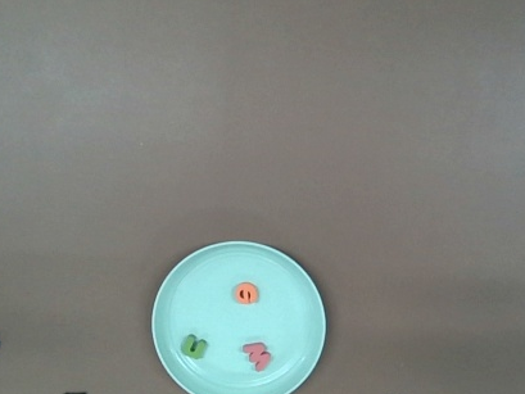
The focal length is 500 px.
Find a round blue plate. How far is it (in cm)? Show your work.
Location: (197, 304)
Edge pixels: (153, 324), (325, 324)
Size in pixels = 325 - 153 = 172 px
Physical size ~ 19.8 cm
Distance from the camera = focal length * physical size / size in pixels = 500 * 19.8 / 172 = 57.6 cm
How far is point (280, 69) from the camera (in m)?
0.551
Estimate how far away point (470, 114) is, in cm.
55.0
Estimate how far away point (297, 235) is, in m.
0.575
